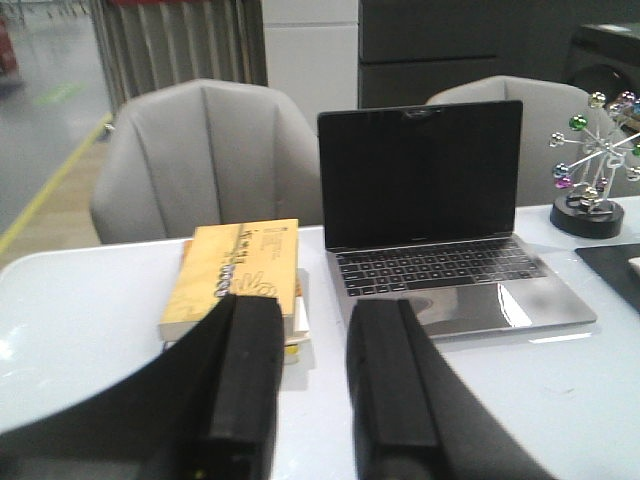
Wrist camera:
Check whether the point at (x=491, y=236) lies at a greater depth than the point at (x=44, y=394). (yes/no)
yes
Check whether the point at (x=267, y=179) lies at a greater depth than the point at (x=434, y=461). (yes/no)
yes
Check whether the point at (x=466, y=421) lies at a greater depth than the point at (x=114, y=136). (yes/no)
no
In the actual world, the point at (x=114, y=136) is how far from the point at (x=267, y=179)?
about 309 mm
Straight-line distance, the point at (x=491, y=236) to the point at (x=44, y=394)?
about 626 mm
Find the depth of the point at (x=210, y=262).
about 618 mm
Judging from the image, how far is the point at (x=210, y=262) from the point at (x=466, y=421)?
about 567 mm
